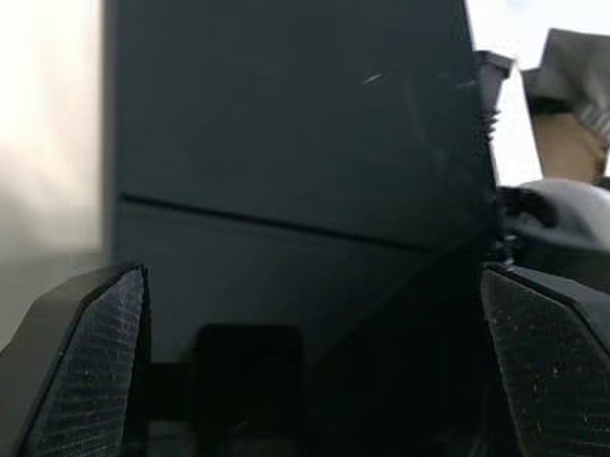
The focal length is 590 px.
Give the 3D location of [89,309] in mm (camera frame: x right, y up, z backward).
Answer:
(-28, -11, -75)

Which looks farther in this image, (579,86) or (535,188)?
(579,86)

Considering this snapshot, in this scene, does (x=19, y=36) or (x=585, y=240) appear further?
(x=585, y=240)

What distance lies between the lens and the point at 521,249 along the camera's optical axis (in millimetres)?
163

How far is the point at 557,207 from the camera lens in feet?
0.533

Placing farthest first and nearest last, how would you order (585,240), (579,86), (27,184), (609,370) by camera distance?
(579,86) > (585,240) > (27,184) > (609,370)

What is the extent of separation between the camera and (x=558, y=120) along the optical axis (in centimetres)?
87.5

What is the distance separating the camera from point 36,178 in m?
0.103

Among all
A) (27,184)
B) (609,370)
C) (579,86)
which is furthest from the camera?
(579,86)

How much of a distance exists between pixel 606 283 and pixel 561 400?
8.5 cm

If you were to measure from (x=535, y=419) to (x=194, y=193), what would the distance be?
0.070 meters

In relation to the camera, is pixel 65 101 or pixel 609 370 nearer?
pixel 609 370

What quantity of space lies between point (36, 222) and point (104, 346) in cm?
3.6

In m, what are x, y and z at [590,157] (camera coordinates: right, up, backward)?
(0.410, 0.103, -0.867)

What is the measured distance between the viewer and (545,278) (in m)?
0.093

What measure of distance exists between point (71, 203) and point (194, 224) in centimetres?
2.3

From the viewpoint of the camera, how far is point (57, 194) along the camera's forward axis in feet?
0.343

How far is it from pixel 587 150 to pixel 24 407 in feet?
3.039

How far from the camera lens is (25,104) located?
0.342 feet

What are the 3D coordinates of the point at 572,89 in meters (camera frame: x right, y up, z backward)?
(0.384, 0.202, -0.864)

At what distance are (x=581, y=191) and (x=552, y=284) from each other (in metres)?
0.088

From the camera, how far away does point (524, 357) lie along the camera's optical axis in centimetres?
9.0

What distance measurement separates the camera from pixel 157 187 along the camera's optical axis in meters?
0.110
